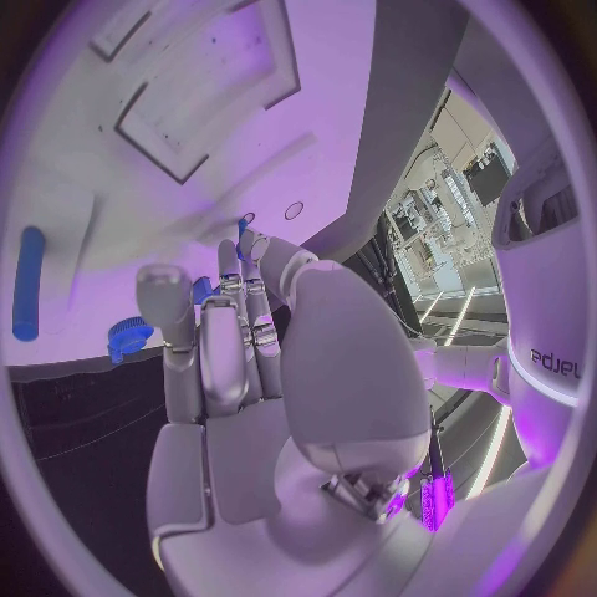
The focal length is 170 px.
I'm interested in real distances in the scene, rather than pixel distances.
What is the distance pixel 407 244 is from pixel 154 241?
325.7 cm

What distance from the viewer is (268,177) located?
0.364 ft

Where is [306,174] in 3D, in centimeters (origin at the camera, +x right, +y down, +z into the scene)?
(1.2, -8.8, 13.4)

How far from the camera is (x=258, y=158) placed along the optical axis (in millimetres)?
94

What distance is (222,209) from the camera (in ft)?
0.373

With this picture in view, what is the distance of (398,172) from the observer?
8.87 inches

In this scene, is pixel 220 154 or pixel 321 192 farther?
pixel 321 192

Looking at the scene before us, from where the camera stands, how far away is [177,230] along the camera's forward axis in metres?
0.103

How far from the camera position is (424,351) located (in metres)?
0.357

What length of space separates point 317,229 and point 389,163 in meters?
0.139

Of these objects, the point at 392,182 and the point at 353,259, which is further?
the point at 353,259

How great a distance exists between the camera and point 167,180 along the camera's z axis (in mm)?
70

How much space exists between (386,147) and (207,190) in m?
0.202

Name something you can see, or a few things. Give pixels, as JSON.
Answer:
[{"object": "blue peg", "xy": [29, 300]}]

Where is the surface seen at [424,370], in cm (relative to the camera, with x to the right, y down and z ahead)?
(35.0, 15.3, 34.8)

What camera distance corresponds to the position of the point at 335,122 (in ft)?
0.321

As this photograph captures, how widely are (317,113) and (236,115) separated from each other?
0.209ft

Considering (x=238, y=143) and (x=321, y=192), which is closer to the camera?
(x=238, y=143)
